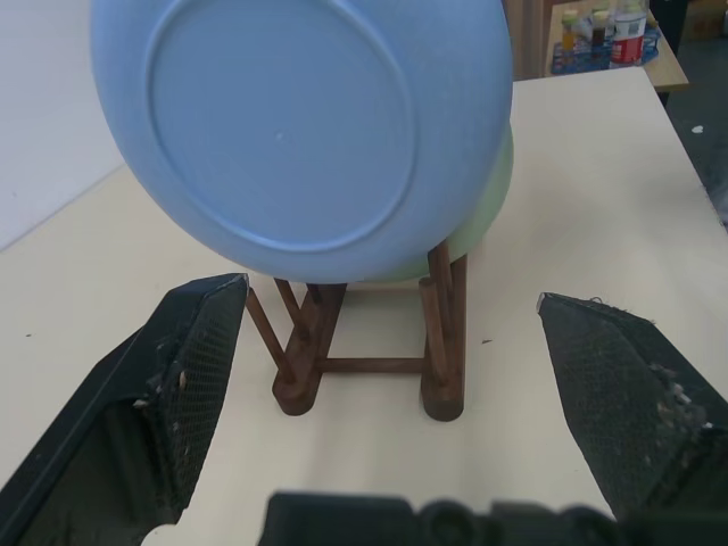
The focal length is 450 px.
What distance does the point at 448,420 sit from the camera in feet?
0.834

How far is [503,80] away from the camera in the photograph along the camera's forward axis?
15.2 centimetres

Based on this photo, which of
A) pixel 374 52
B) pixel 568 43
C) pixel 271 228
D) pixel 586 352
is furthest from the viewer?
pixel 568 43

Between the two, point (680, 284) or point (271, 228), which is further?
point (680, 284)

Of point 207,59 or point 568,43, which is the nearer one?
point 207,59

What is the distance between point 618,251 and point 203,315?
33.9 cm

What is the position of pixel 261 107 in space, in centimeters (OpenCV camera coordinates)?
(-3.3, -5.4, 14.3)

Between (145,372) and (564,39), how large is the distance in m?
1.189

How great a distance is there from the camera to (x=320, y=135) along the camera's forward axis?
0.481ft

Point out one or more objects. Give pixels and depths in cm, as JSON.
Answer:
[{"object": "round light blue matte plate", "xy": [303, 130], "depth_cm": 14.6}]

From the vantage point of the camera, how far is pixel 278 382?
0.926 feet

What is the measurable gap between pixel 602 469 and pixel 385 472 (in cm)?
18.1

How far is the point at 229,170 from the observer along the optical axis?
160 mm

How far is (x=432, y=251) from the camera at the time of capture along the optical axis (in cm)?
20.5

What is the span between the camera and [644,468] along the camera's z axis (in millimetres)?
68

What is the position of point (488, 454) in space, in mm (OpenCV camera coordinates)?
(66, 95, 235)

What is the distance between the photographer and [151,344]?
6.7 cm

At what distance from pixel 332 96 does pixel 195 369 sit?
0.322 feet
